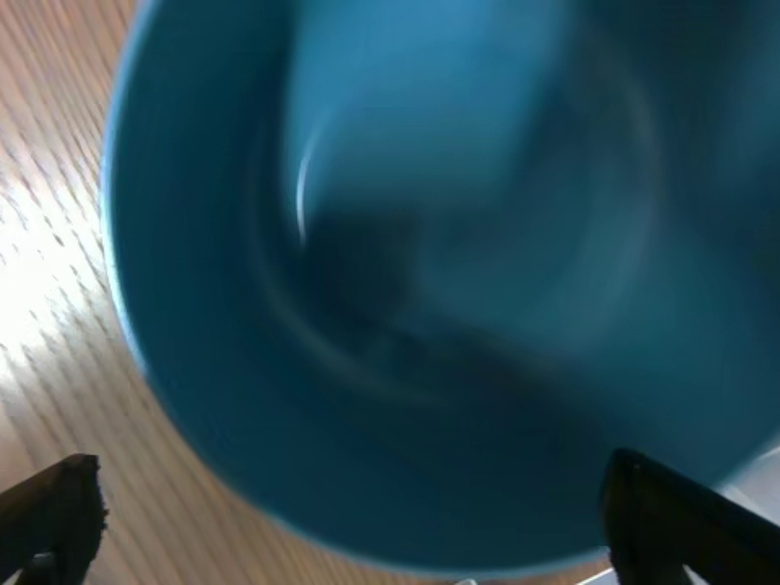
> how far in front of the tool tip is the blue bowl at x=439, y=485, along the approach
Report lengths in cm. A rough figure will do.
The approach depth from the fingertips to the blue bowl at x=439, y=485 is about 4 cm.
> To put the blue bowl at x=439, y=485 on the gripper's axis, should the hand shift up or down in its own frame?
To aim directly at the blue bowl at x=439, y=485, the end effector must shift, in its own frame, down.
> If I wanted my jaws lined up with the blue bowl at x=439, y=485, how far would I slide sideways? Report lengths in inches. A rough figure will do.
The side-to-side move that centers the gripper on the blue bowl at x=439, y=485 is 1 in right.
